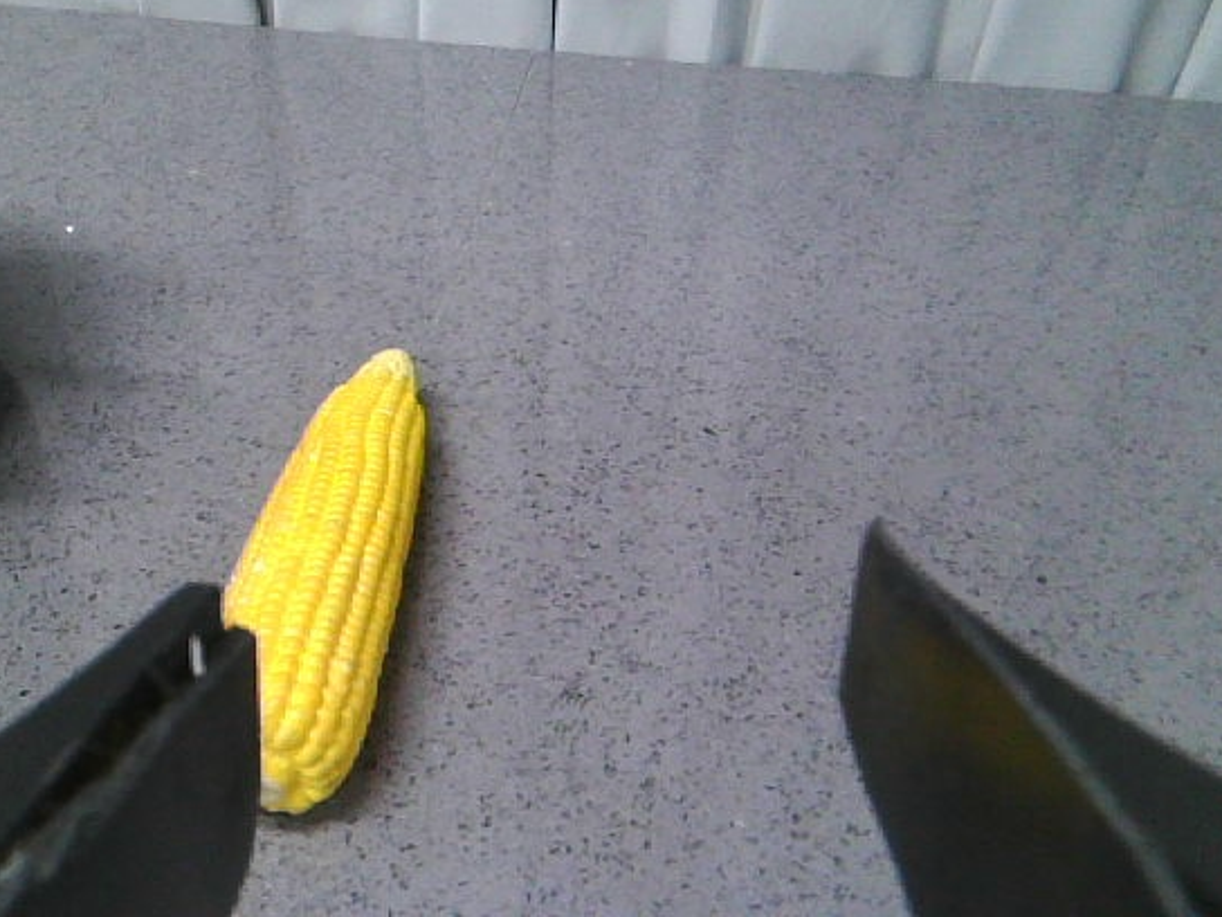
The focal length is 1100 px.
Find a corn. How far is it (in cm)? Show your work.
Pixel: (313, 585)
Edges: (242, 559), (397, 594)
Size in pixels = sqrt((397 - 242)^2 + (594 - 559)^2) = 159 px
Actual size ≈ 4.7 cm
Distance from the camera = focal length * actual size / size in pixels = 1100 * 4.7 / 159 = 32.5 cm
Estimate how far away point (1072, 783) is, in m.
0.07
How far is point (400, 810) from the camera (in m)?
0.31
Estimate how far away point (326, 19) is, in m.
0.74
